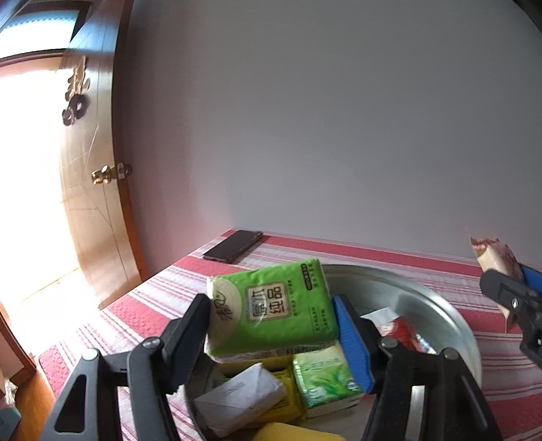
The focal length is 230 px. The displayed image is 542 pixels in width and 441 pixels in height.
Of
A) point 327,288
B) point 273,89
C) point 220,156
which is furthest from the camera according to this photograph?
point 220,156

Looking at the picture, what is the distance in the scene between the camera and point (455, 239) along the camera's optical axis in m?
0.389

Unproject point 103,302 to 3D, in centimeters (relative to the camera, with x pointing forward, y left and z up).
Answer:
(102.8, 101.6, -46.6)

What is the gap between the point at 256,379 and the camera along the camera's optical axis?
143 mm

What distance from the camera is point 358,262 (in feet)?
1.345

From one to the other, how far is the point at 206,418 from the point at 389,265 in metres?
0.395

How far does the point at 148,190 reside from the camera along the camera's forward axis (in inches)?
29.86

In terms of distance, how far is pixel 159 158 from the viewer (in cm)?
68.9

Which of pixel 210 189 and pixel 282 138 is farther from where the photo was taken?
pixel 210 189

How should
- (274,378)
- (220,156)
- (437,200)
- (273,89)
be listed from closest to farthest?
1. (274,378)
2. (437,200)
3. (273,89)
4. (220,156)

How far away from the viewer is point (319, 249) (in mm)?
479

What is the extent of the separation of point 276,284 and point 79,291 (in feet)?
7.822

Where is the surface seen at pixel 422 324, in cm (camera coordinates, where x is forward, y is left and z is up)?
(19.4, -17.2, -11.2)

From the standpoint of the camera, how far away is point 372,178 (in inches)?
17.58

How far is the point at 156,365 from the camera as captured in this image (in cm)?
6.0

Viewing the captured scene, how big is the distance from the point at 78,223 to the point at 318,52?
49.09 inches

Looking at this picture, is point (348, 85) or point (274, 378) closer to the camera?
point (274, 378)

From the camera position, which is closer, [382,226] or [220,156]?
[382,226]

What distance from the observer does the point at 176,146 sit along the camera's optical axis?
643mm

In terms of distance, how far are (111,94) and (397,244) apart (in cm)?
95.1

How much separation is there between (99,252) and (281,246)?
2.910 feet

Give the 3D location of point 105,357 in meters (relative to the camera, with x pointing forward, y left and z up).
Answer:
(0.060, 0.066, -0.052)

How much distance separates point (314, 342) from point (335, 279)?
0.171 m
